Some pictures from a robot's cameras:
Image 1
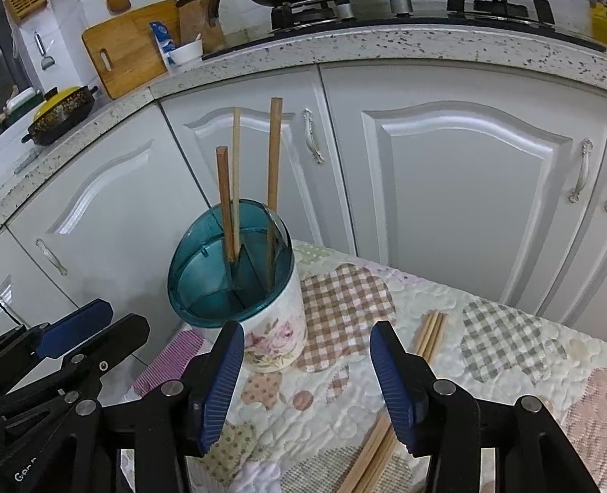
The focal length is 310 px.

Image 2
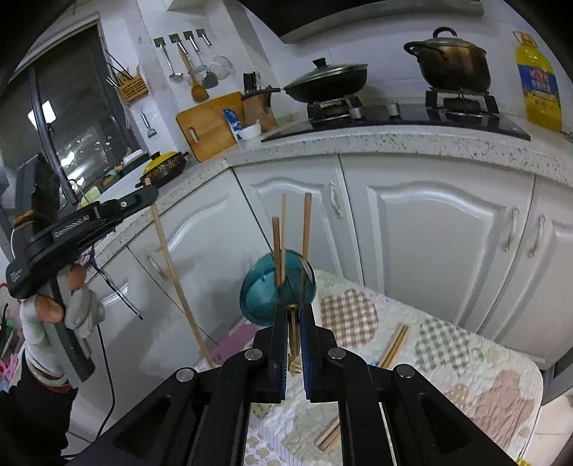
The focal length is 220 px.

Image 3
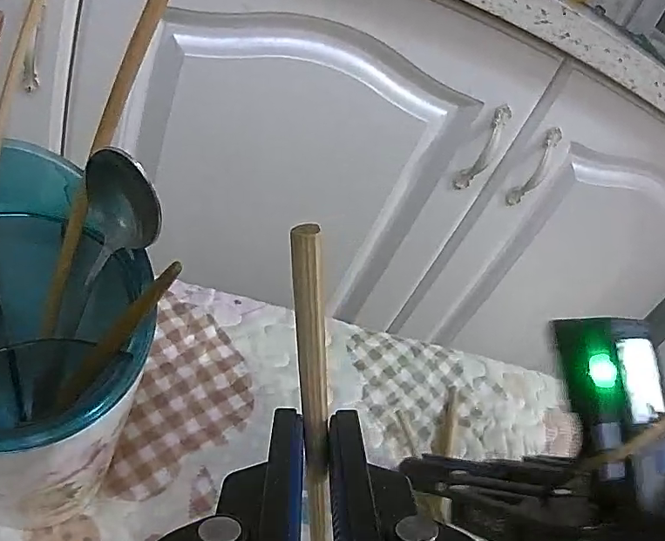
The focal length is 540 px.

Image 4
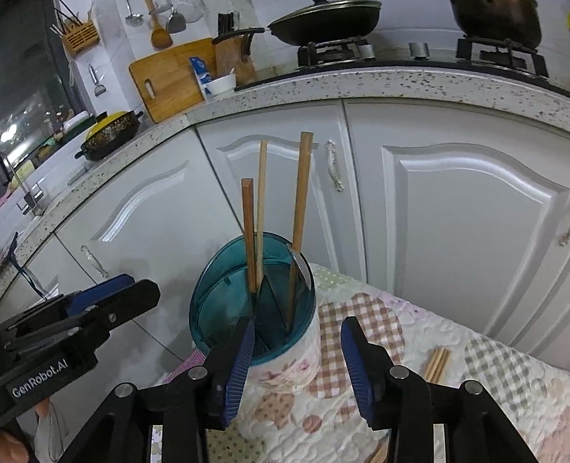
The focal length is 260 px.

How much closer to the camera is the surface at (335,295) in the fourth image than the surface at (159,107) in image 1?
30.8 cm.

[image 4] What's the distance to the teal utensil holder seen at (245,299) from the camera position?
26.4 cm.

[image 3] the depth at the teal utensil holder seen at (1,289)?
20.4 cm.

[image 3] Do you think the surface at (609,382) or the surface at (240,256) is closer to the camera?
The surface at (609,382).

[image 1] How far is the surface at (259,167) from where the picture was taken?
64.5 cm.

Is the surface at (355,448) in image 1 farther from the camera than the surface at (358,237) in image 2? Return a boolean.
False

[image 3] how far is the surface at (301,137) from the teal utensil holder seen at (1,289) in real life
35.2 cm.

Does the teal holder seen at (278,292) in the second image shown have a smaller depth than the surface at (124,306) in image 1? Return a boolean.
True

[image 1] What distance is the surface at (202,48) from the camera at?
77.5 cm.

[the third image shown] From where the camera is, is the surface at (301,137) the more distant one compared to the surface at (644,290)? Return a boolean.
False

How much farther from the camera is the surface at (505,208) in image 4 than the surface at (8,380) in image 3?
11.4 cm.

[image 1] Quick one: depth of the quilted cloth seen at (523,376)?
22.1 cm.

